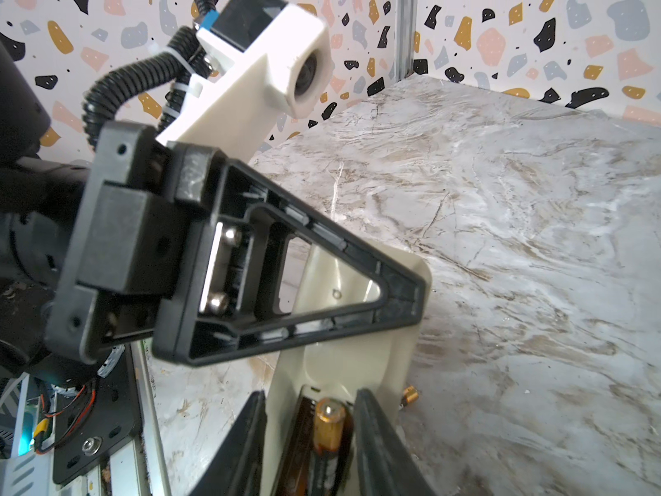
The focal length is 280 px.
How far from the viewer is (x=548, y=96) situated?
537 mm

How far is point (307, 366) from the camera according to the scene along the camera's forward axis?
0.104 m

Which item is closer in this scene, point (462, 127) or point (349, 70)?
point (462, 127)

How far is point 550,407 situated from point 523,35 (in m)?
0.581

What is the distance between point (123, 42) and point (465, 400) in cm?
61.6

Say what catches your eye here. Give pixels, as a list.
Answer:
- loose battery (410, 395)

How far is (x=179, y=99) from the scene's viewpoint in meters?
0.126

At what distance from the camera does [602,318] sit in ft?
0.853

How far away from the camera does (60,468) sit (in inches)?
8.64

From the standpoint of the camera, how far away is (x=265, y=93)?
12.4 cm

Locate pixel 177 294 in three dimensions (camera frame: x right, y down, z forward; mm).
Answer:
(-50, 14, 87)

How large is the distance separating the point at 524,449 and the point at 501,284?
0.134 m

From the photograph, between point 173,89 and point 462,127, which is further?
point 462,127

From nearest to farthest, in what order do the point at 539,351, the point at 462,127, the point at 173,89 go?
1. the point at 173,89
2. the point at 539,351
3. the point at 462,127

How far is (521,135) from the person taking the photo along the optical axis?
1.491ft

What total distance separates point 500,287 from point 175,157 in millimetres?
305

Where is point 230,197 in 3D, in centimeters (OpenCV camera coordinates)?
(-3.5, -1.6, 9.3)

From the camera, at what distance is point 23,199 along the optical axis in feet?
0.309
